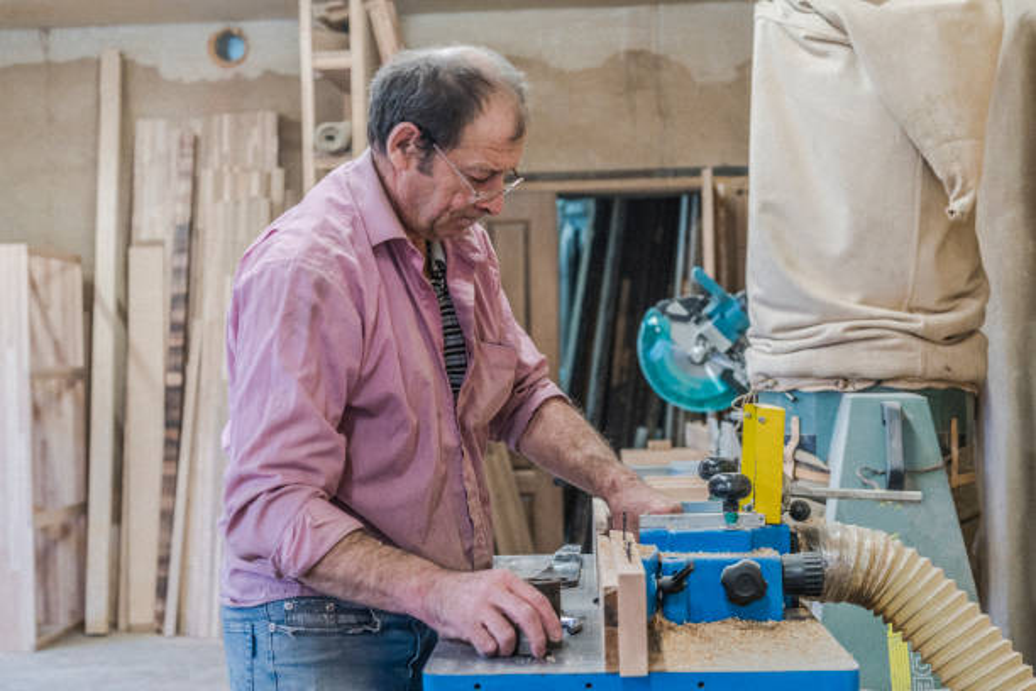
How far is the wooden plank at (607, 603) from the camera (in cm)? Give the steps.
Endpoints: (604, 535), (611, 671)
True size ~ 15.3 cm
Size in pixels = sqrt((611 - 604)**2 + (671 - 535)**2) = 136 px
Focal length ~ 1050 px
Distance = focal length * true size / size in pixels = 1050 * 15.3 / 136 = 118.1 cm
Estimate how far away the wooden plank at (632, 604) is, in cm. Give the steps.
Endpoints: (627, 532), (634, 677)
True size ~ 15.7 cm
Size in pixels = sqrt((634 - 627)**2 + (677 - 532)**2) = 145 px
Distance = focal length * true size / size in pixels = 1050 * 15.7 / 145 = 113.7 cm
